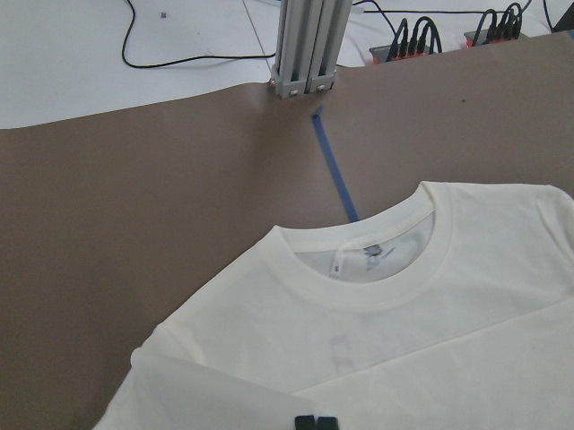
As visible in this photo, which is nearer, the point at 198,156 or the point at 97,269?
the point at 97,269

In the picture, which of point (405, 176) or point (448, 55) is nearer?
point (405, 176)

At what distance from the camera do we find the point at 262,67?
63.6cm

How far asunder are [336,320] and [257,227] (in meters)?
0.11

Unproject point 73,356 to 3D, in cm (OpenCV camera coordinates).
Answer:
(-17.3, 11.2, 33.5)

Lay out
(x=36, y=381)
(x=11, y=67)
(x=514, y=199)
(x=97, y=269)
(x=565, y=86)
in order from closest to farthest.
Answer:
1. (x=36, y=381)
2. (x=97, y=269)
3. (x=514, y=199)
4. (x=565, y=86)
5. (x=11, y=67)

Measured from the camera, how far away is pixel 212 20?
2.202 feet

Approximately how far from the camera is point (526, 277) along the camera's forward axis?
403mm

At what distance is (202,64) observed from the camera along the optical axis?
62.7cm

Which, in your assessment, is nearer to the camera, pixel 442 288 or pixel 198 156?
pixel 442 288

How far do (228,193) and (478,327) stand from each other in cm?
26.4

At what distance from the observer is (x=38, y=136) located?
423mm

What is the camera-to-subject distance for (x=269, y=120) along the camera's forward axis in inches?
18.11

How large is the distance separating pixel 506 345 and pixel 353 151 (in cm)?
23.7

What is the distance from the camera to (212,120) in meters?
0.45

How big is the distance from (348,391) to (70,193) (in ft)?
1.02

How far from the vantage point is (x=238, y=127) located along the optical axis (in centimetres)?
45.2

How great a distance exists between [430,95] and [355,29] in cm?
26.5

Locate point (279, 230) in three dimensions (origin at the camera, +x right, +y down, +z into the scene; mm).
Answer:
(-8, 13, 400)

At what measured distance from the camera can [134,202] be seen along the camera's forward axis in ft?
1.32

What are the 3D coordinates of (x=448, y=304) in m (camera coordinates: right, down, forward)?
(0.148, 0.080, 0.384)

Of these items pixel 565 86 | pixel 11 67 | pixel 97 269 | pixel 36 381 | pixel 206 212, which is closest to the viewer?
pixel 36 381

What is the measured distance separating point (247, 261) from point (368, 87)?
0.26 meters
